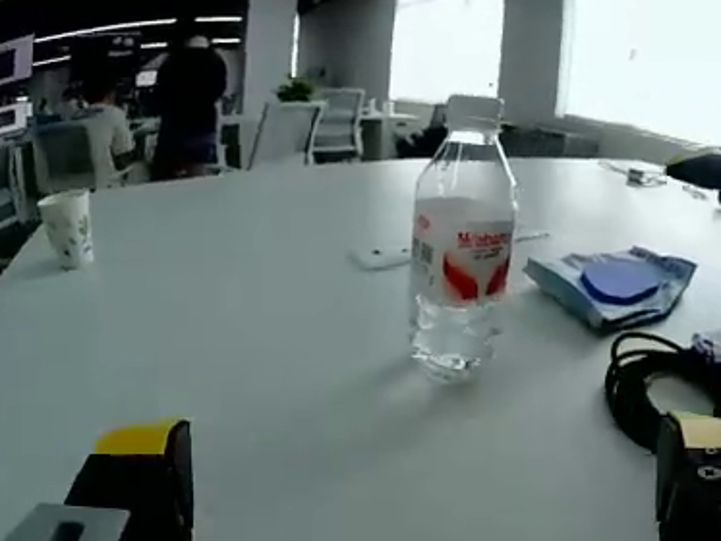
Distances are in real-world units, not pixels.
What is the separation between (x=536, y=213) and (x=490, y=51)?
313.9 centimetres

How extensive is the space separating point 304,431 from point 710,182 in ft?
0.954

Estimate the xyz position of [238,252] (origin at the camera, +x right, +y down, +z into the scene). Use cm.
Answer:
(-14.2, -2.0, 46.2)

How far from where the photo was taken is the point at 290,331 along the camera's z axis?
0.316 m

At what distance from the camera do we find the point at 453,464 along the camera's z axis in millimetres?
195

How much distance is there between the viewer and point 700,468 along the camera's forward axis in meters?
0.058

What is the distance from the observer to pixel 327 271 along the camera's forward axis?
16.46 inches

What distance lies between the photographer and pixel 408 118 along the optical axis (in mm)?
3254

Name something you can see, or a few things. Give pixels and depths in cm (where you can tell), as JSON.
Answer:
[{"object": "round white table", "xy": [236, 412], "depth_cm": 23.1}, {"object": "paper cup", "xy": [64, 227], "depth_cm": 38.4}, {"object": "coil", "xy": [663, 379], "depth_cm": 23.5}, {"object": "blue packet", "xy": [611, 284], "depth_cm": 35.6}, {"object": "clear water bottle", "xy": [462, 256]}]

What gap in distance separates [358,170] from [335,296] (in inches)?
24.36

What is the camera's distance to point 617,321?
0.304 meters

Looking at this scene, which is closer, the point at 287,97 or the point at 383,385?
the point at 383,385

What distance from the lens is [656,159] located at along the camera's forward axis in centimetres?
196.0

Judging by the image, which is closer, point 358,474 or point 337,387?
point 358,474

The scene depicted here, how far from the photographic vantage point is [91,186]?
1836 millimetres

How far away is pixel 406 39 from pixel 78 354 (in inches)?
182.57

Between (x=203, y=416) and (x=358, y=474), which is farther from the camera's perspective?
(x=203, y=416)

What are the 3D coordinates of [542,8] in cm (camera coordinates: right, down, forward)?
(134.6, -202.6, 245.3)
